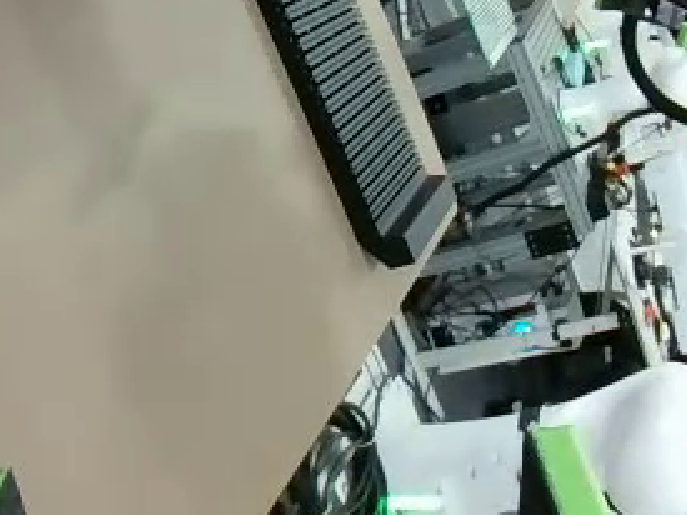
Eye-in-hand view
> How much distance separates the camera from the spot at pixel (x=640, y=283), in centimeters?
roughly 283.8 cm
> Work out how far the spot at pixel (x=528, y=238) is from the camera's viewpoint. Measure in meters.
roughly 2.860 m
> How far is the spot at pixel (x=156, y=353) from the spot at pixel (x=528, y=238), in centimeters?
roughly 239.5 cm
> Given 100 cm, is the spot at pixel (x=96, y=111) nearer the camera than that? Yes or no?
yes
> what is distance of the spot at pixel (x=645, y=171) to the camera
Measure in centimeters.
roughly 293.1 cm
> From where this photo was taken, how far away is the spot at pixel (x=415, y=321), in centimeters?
roughly 315.1 cm
